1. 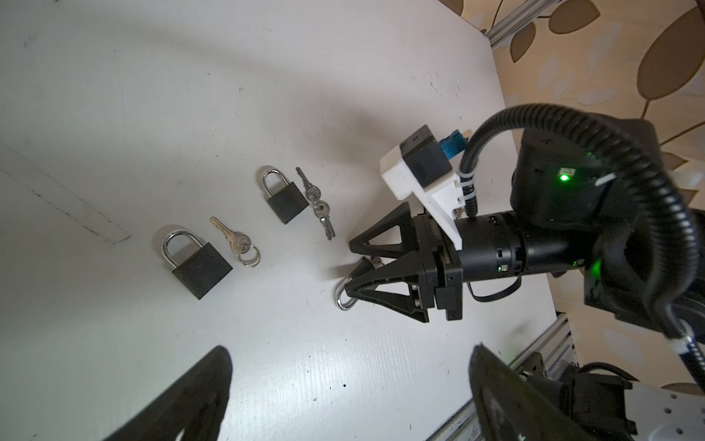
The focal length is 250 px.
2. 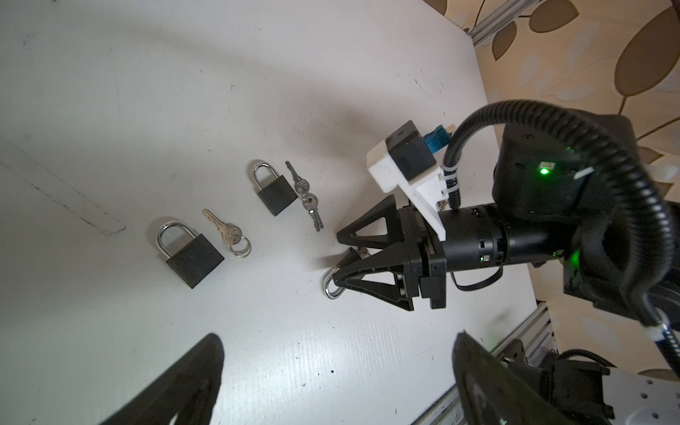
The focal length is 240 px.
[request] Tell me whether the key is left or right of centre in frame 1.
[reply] Left
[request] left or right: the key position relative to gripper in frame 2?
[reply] Left
